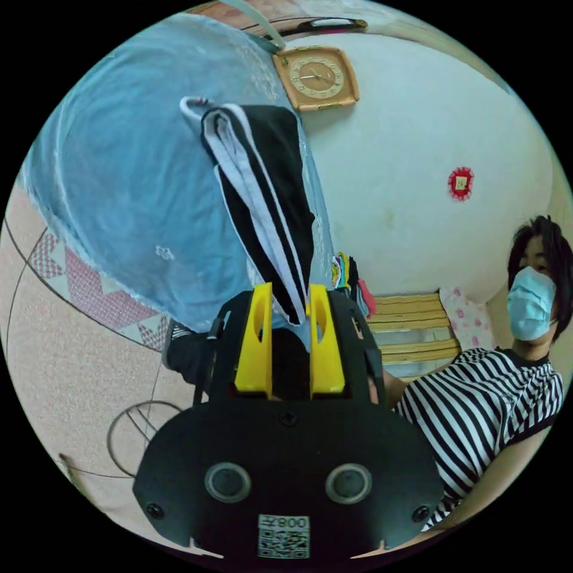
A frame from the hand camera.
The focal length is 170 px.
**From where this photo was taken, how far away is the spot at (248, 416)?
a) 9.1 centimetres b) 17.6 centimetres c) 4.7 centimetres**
c

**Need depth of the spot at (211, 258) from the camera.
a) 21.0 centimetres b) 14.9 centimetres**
a

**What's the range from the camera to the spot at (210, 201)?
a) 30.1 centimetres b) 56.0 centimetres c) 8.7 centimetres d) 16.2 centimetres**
d

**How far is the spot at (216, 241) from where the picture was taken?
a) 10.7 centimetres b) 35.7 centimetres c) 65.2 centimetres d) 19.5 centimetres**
d

